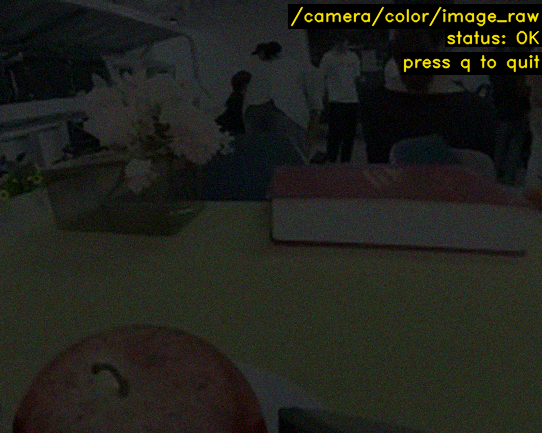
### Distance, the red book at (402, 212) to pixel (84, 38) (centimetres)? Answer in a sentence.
Pixel (84, 38) lies at a distance from the red book at (402, 212) of about 190.7 centimetres.

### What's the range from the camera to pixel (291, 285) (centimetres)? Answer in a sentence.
In this image, the depth of pixel (291, 285) is roughly 26.9 centimetres.

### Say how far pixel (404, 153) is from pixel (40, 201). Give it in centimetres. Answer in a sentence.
The Euclidean distance from pixel (404, 153) to pixel (40, 201) measures 103.1 centimetres.

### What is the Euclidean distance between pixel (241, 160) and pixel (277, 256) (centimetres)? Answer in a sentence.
Pixel (241, 160) and pixel (277, 256) are 66.0 centimetres apart.

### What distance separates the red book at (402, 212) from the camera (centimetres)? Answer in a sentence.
The red book at (402, 212) has a depth from the camera of 32.2 centimetres.

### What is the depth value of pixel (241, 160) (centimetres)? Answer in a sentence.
Pixel (241, 160) lies at roughly 94.1 centimetres from the camera.

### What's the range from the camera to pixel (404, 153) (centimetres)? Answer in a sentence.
From where the picture was taken, pixel (404, 153) is about 64.9 centimetres away.

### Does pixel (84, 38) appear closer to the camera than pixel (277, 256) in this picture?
Nope.

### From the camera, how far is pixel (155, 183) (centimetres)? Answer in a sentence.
Measured from the camera, pixel (155, 183) is 34.5 centimetres away.

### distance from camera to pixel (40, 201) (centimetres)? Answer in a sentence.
Pixel (40, 201) lies at roughly 86.2 centimetres from the camera.

